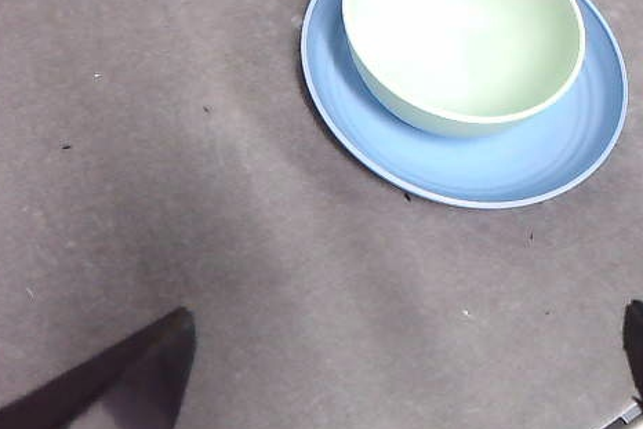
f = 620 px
> If this photo were rotated a quarter turn clockwise, which part would the bowl near column 464, row 28 end up in, bottom or top?
bottom
> Which way should the plate near column 540, row 151 slide to reach the farther side edge of the photo, left or right?
left
